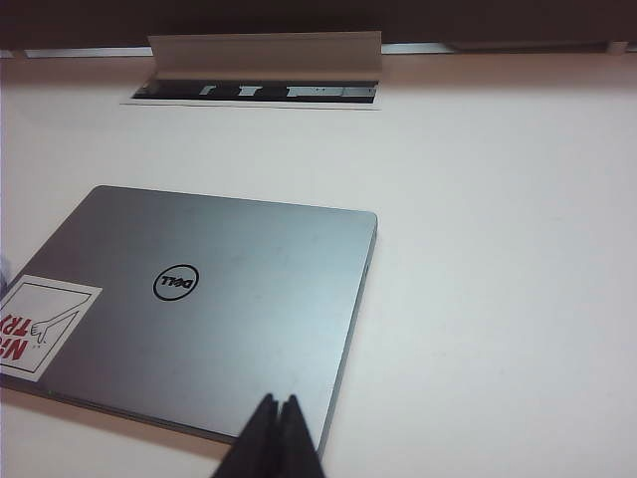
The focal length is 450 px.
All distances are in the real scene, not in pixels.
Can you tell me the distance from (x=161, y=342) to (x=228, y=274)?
7.9cm

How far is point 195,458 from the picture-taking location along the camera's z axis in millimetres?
316

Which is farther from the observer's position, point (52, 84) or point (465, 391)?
point (52, 84)

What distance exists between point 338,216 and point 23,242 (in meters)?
0.346

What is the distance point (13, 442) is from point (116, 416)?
7.9cm

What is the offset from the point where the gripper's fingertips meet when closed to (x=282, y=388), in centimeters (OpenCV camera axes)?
(-2.1, 7.1, 22.8)

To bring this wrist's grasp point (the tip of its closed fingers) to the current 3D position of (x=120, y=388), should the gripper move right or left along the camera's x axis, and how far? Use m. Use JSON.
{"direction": "left", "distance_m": 0.142}

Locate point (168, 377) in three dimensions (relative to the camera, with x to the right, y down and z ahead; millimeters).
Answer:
(-116, 105, 340)

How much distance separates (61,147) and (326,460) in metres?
0.549

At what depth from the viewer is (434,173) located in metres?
0.496

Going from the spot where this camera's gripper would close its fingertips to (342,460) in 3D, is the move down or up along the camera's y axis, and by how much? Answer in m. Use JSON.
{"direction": "down", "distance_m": 0.112}

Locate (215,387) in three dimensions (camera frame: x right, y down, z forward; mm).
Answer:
(-79, 110, 331)

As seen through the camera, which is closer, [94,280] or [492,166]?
[94,280]

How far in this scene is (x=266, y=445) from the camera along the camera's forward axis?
0.085 m

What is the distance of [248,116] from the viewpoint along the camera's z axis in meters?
0.623

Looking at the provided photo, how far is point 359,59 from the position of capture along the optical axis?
2.181 feet

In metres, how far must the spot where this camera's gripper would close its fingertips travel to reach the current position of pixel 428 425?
0.250

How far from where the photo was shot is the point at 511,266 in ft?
1.310

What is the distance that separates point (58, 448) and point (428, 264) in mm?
327

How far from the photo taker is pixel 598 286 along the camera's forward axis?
14.76 inches

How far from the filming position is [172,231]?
449 mm

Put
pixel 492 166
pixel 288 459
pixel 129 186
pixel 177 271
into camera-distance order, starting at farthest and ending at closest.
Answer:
1. pixel 129 186
2. pixel 492 166
3. pixel 177 271
4. pixel 288 459

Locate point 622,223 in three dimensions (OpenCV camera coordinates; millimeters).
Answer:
(275, -13, 418)

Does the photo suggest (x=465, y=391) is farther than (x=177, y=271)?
No

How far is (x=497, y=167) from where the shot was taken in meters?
0.491

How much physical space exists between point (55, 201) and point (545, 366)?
1.767 feet

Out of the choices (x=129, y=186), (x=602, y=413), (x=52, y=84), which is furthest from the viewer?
(x=52, y=84)
